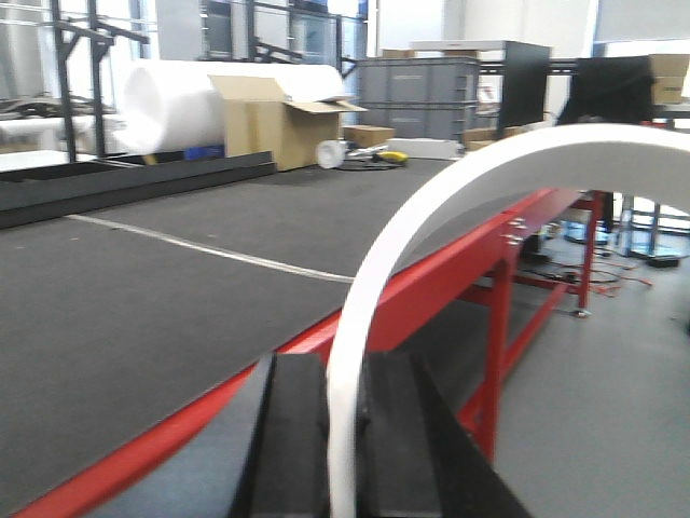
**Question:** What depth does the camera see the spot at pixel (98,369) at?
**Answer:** 2.0ft

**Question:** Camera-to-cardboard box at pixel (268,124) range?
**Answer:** 6.0ft

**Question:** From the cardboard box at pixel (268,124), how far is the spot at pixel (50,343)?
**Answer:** 4.2ft

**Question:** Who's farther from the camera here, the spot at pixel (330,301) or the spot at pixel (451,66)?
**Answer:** the spot at pixel (451,66)

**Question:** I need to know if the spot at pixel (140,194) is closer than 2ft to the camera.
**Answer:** no

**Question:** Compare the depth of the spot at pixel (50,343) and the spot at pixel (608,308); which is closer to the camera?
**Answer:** the spot at pixel (50,343)

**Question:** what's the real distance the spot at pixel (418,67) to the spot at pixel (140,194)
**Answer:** 5.2ft

